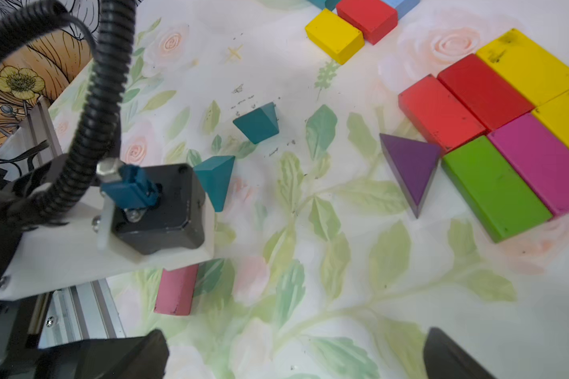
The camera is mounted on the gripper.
Q: lateral/vertical alignment correction for the purple triangle @ (411, 165)
A rough figure will do.
A: 8 cm to the right; 2 cm up
Q: My fingers vs the teal triangle @ (218, 181): how far apart, left to right? A rough figure will do.
A: 7 cm to the left
